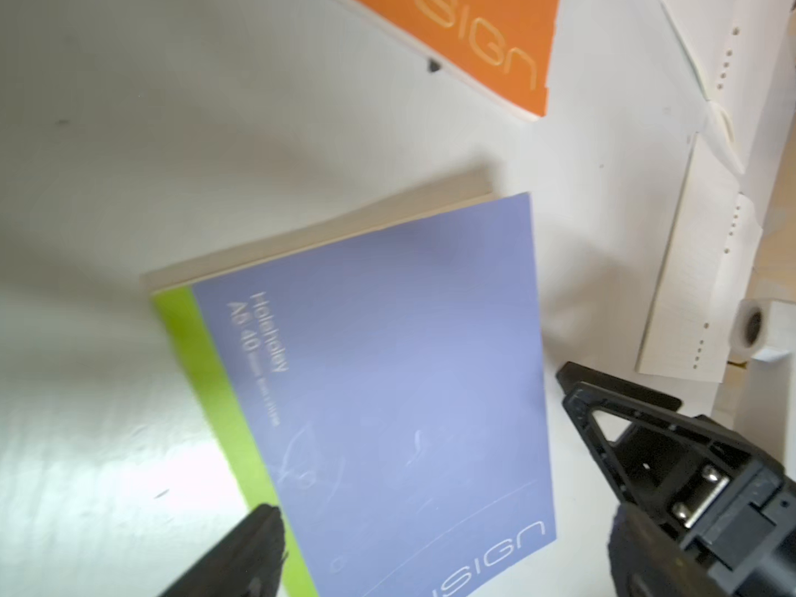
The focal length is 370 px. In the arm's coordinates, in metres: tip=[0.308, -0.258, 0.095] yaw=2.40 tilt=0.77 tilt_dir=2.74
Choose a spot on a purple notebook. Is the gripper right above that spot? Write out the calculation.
Purple notebook: at (358, 352)
Going straight down, the gripper lands at: (320, 410)
Gap right in the picture ≈ 0.017 m
Gap up in the picture ≈ 0.020 m
Picture right, in the arm's axes = (cos(yaw), sin(yaw)) = (cos(2.40), sin(2.40)) = (-0.737, 0.675)
Picture up, in the arm's axes = (-sin(yaw), cos(yaw)) = (-0.675, -0.737)
Move = gap right × picture right + gap up × picture up = 0.017 × (-0.737, 0.675) + 0.020 × (-0.675, -0.737) = (-0.026, -0.003) m
Goal = tip + move = (0.308, -0.258) + (-0.026, -0.003) = (0.282, -0.261) m
Length of the move = √((-0.026)² + (-0.003)²) = 0.026 m
Lined up (within 0.02 m)? 0.026 ≥ 0.02, so no
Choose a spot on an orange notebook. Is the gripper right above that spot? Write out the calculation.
Orange notebook: at (488, 25)
Going straight down, the gripper lands at: (320, 410)
Gap right in the picture ≈ 0.084 m
Gap up in the picture ≈ 0.150 m
Picture right, in the arm's axes = (cos(yaw), sin(yaw)) = (cos(2.40), sin(2.40)) = (-0.737, 0.675)
Picture up, in the arm's axes = (-sin(yaw), cos(yaw)) = (-0.675, -0.737)
Move = gap right × picture right + gap up × picture up = 0.084 × (-0.737, 0.675) + 0.150 × (-0.675, -0.737) = (-0.163, -0.054) m
Goal = tip + move = (0.308, -0.258) + (-0.163, -0.054) = (0.145, -0.312) m
Length of the move = √((-0.163)² + (-0.054)²) = 0.172 m
Lined up (within 0.02 m)? 0.172 ≥ 0.02, so no
